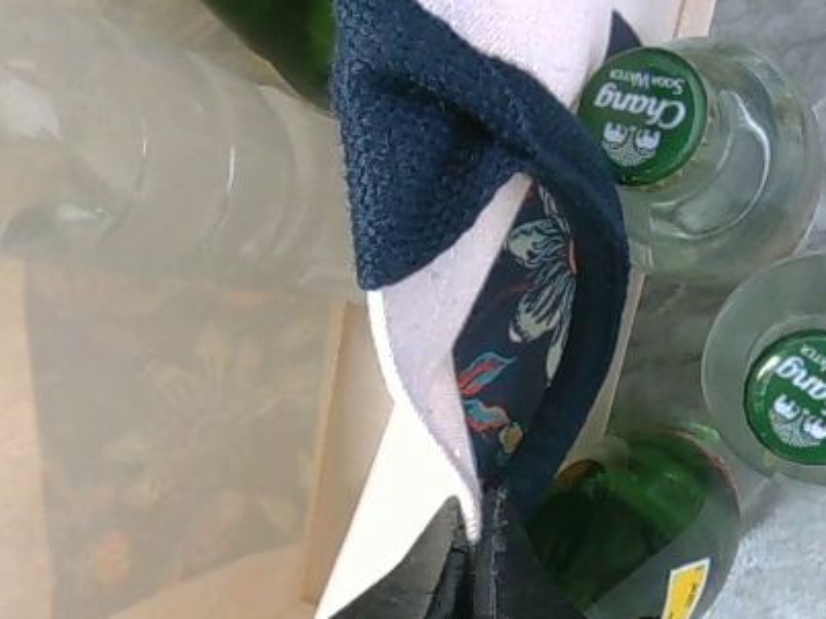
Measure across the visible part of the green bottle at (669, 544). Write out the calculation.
Real size ≈ 6.1 cm
Opposite edges: (580, 459), (718, 591)
Size in pixels = sqrt((718 - 580)^2 + (591 - 459)^2) = 191 px
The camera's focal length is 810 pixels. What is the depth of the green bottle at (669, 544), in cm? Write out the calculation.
Depth = focal length * real size / size in pixels = 810 * 6.1 / 191 = 25.9 cm
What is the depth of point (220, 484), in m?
0.342
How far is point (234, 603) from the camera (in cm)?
36.6
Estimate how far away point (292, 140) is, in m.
0.318
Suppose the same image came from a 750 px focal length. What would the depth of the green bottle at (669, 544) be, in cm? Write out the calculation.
Depth = focal length * real size / size in pixels = 750 * 6.1 / 191 = 24.0 cm
